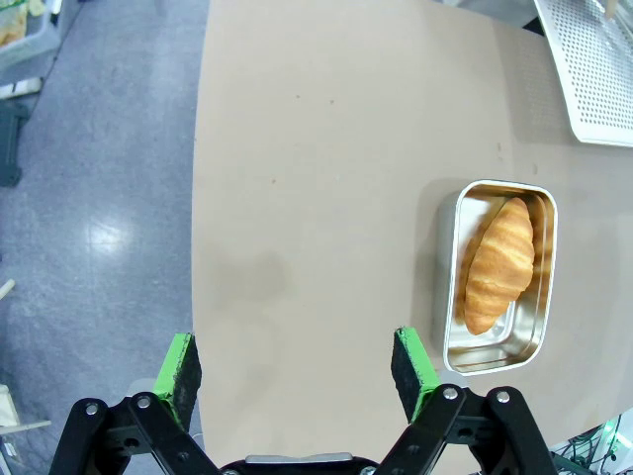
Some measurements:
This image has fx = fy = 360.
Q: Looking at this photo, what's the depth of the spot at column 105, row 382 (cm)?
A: about 118.7 cm
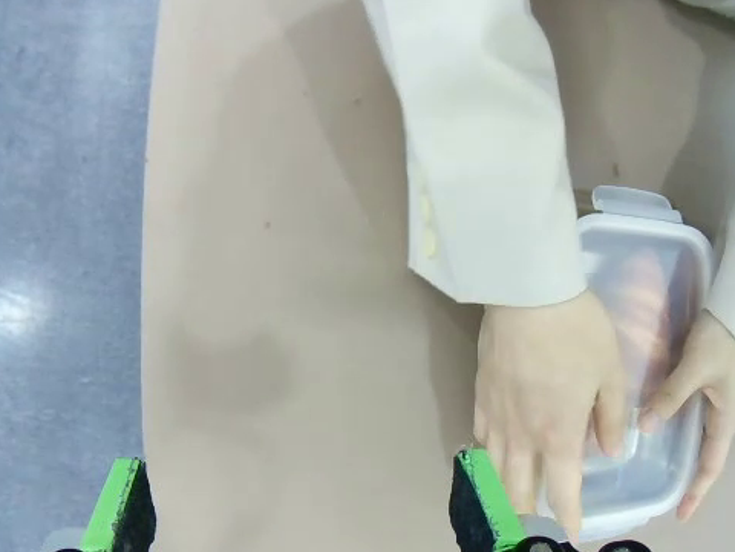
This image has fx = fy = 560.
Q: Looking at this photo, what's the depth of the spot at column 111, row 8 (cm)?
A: about 109.4 cm
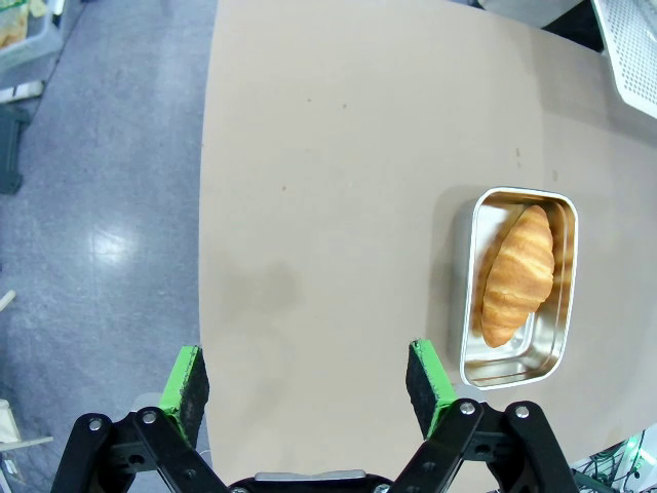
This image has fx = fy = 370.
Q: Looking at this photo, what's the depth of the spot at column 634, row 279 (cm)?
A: about 37.8 cm
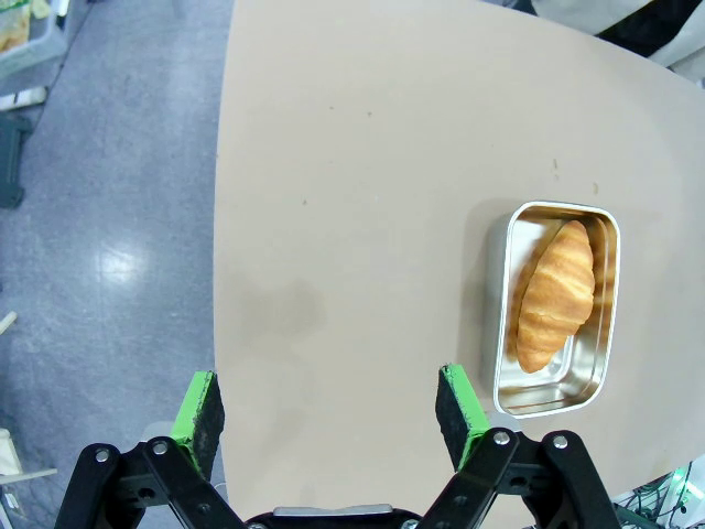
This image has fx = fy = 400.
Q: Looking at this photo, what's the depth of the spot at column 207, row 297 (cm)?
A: about 117.4 cm
